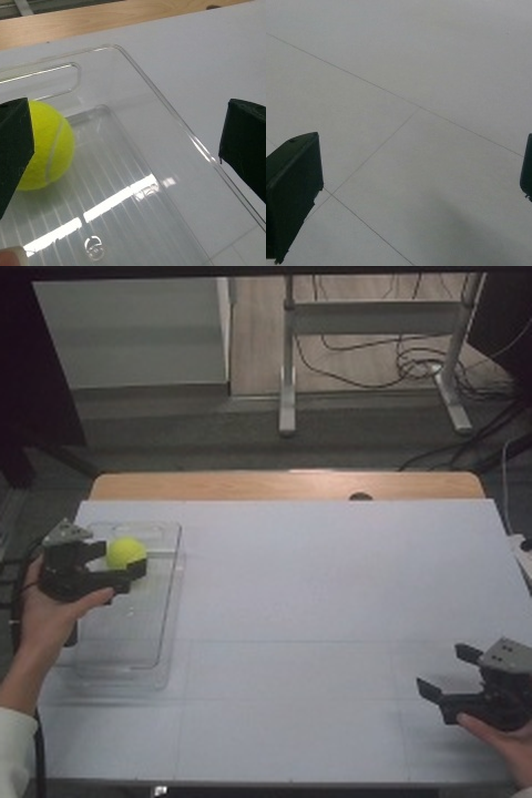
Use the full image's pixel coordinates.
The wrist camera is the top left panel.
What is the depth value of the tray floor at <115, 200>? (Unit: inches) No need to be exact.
8
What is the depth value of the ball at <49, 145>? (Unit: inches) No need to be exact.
6
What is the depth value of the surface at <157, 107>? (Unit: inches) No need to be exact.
11
